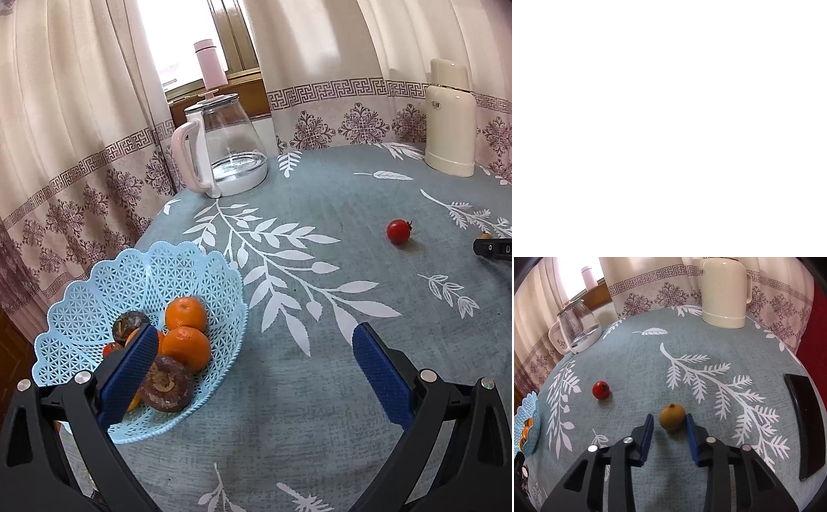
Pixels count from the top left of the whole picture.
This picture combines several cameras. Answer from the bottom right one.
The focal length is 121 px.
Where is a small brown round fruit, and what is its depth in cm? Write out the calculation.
Pixel: (672, 416)
Edge pixels: (660, 425), (684, 409)
Apparent span = sqrt((684 - 660)^2 + (425 - 409)^2) = 29 px
True span: about 2.9 cm
Distance = focal length * true span / apparent span = 121 * 2.9 / 29 = 12.1 cm
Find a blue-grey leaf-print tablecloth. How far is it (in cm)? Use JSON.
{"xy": [635, 355], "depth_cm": 22.5}
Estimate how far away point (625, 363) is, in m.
0.216
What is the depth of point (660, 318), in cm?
33.1
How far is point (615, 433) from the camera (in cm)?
13.4
